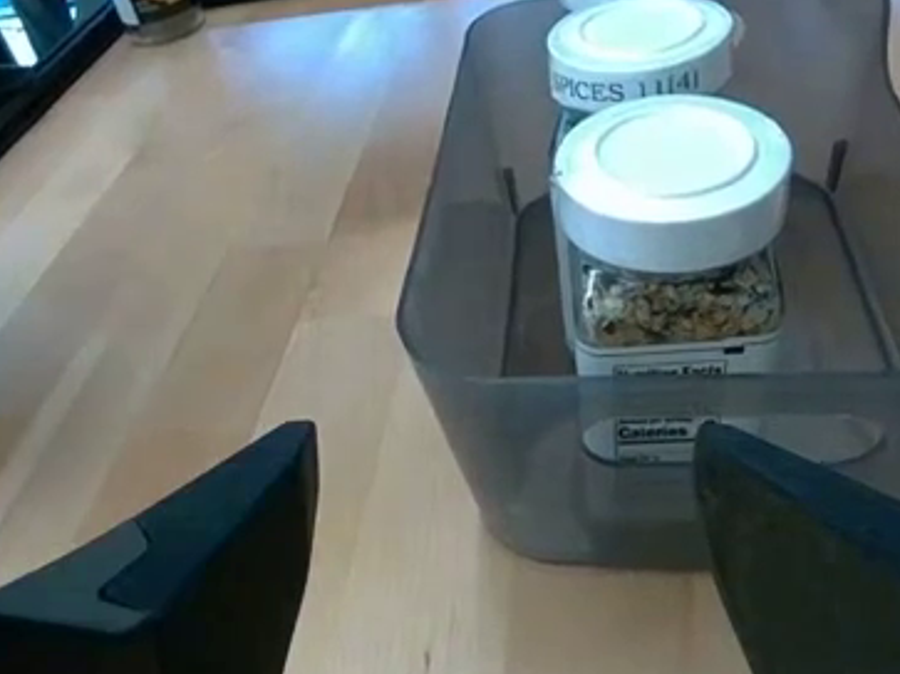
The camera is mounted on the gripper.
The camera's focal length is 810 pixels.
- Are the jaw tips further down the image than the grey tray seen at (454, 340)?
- yes
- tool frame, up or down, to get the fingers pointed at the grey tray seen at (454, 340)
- down
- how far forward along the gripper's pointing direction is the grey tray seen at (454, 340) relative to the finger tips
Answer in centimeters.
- 11.0 centimeters
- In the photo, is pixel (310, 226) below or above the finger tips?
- above
